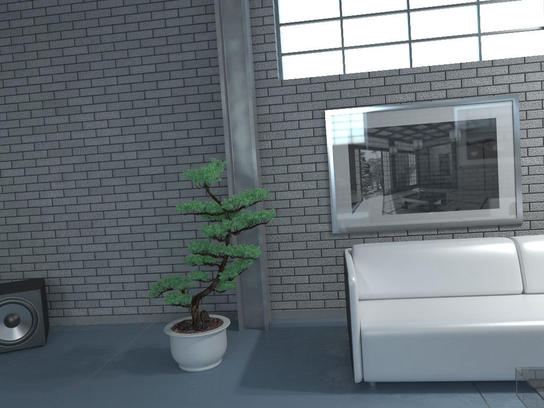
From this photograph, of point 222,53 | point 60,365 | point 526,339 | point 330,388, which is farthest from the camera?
point 222,53

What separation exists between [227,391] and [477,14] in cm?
344

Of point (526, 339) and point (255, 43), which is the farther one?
point (255, 43)

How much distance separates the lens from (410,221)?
3815mm

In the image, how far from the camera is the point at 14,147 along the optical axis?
13.8 feet

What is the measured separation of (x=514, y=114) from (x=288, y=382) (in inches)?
104

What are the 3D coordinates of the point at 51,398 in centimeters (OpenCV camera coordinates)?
(-131, 116, 281)

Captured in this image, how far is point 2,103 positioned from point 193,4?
1933 millimetres

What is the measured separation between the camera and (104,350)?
3542mm

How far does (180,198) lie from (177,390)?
1.73 metres

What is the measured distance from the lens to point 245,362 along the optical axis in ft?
10.3

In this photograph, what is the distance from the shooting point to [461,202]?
148 inches

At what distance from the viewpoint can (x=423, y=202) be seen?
3792 mm

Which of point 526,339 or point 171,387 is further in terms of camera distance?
point 171,387

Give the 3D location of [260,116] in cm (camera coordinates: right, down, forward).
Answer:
(-10, -73, 392)

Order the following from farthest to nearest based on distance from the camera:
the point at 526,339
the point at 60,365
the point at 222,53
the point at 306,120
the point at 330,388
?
1. the point at 306,120
2. the point at 222,53
3. the point at 60,365
4. the point at 330,388
5. the point at 526,339

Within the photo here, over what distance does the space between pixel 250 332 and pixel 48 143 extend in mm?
2427

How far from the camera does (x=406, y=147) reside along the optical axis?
149 inches

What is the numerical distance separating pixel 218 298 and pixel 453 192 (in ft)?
7.02

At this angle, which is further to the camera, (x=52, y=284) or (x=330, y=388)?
(x=52, y=284)

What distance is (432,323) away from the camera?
2530mm

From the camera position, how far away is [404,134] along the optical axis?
148 inches

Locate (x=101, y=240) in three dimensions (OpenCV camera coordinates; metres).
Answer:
(-1.51, 0.33, 4.18)
